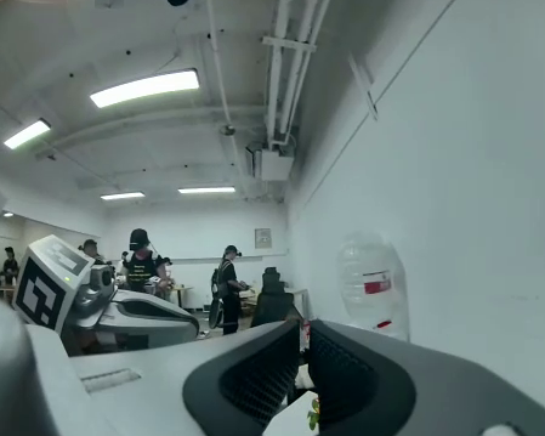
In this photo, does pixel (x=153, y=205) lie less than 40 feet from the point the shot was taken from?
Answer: yes
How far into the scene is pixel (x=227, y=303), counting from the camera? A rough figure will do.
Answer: 8 feet
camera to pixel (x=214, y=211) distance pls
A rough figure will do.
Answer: 16 feet
